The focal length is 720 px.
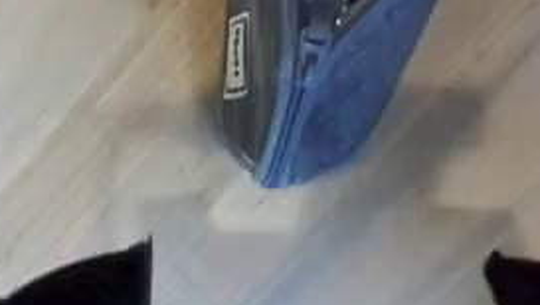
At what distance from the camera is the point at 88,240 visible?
381 millimetres

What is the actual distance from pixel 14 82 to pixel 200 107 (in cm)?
10.3

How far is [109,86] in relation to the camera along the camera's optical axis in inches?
15.01

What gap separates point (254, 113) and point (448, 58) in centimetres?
11.4

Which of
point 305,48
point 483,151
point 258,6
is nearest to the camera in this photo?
point 305,48

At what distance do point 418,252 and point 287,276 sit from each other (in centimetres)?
6.7

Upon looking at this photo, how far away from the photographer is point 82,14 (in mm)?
382

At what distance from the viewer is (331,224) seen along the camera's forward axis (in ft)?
1.248

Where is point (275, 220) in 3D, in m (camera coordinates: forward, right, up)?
(0.381, 0.003, -0.036)

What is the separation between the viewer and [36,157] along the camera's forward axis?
0.381m

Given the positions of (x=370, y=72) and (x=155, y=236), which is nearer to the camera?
(x=370, y=72)

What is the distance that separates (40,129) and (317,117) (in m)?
0.159

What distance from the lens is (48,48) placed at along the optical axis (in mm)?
382

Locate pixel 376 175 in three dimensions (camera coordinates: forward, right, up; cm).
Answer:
(38.0, 5.3, -1.2)

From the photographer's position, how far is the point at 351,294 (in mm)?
380

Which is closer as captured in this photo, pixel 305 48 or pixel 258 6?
pixel 305 48

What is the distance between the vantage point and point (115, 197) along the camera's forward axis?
1.251ft

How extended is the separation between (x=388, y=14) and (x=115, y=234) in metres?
0.181

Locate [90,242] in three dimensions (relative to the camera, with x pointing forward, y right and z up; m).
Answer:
(0.381, -0.098, -0.048)

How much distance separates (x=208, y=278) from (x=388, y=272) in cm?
9.3

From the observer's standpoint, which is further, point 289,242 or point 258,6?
point 289,242

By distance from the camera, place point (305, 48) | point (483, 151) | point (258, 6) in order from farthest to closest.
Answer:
point (483, 151), point (258, 6), point (305, 48)

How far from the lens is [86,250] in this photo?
0.381 meters
